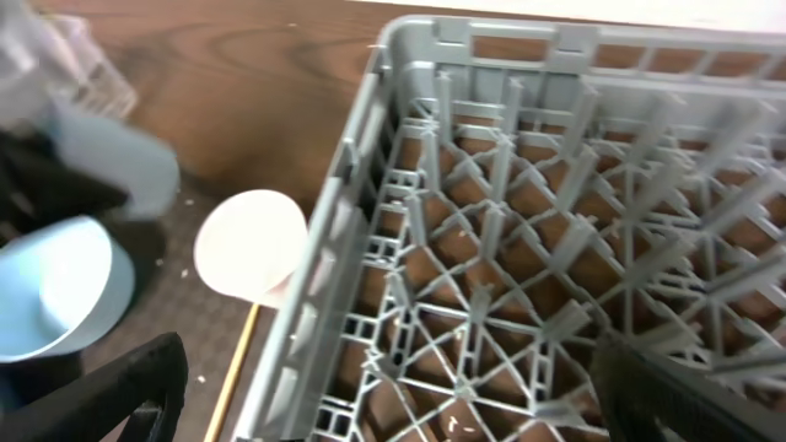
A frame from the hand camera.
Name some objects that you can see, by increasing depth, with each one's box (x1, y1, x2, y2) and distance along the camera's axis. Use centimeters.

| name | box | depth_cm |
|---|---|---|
| white cup | [194, 190, 308, 309] | 26.7 |
| wooden stick | [204, 303, 260, 442] | 30.7 |
| gray plastic dish rack | [235, 16, 786, 441] | 32.4 |
| light blue cup | [0, 217, 134, 362] | 36.6 |

